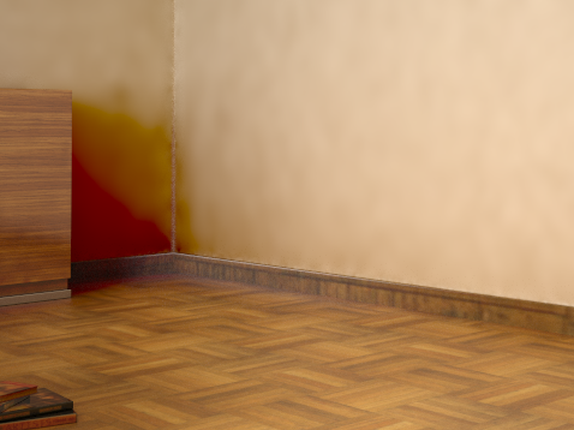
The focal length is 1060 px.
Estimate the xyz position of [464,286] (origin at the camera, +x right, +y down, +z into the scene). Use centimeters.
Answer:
(67, 27, 402)

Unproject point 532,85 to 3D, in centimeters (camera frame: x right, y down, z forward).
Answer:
(87, -45, 370)

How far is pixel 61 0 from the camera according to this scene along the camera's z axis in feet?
16.8

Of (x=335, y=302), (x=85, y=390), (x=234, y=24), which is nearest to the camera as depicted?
(x=85, y=390)

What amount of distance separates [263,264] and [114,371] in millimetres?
1757

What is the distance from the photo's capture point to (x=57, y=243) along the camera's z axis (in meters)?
4.72

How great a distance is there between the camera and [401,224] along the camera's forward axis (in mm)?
4268

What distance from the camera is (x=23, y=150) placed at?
460cm

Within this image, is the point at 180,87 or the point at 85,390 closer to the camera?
the point at 85,390

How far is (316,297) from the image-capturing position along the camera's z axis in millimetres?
4626

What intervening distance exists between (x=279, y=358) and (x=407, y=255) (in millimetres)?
1016

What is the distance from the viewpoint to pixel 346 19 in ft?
14.6

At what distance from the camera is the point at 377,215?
14.4 feet

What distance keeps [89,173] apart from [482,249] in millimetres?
2169

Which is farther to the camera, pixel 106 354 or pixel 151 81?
pixel 151 81

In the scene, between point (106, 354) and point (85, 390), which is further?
point (106, 354)

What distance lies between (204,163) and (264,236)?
587mm

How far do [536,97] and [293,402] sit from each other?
4.89 feet

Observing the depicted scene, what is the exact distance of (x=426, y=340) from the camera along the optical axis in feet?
11.9

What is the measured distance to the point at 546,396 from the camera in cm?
283

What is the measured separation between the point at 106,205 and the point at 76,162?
0.27 meters

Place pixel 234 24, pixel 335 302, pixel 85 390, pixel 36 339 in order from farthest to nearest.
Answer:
pixel 234 24 → pixel 335 302 → pixel 36 339 → pixel 85 390

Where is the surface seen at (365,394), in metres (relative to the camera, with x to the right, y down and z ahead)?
(0.21, 0.48, 2.92)
